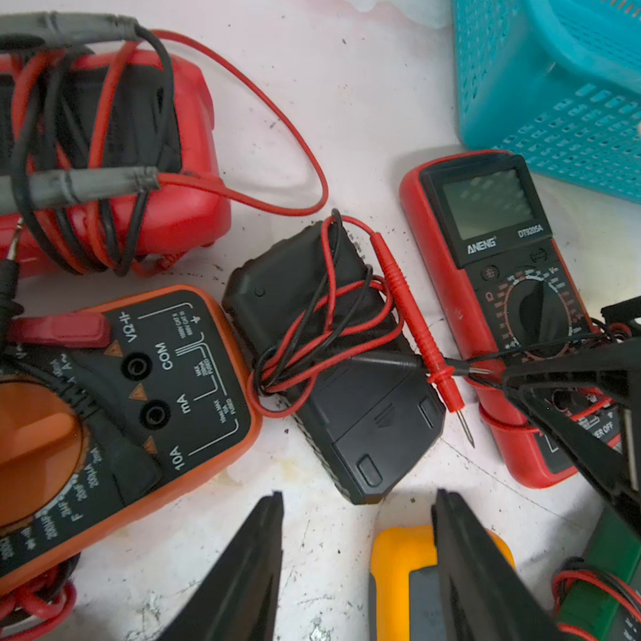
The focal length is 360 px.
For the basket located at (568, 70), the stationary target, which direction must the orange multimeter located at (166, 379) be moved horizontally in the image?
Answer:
Right.
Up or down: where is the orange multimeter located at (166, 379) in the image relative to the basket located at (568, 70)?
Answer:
Down.
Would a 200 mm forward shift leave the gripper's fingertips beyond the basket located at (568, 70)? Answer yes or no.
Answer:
Yes.
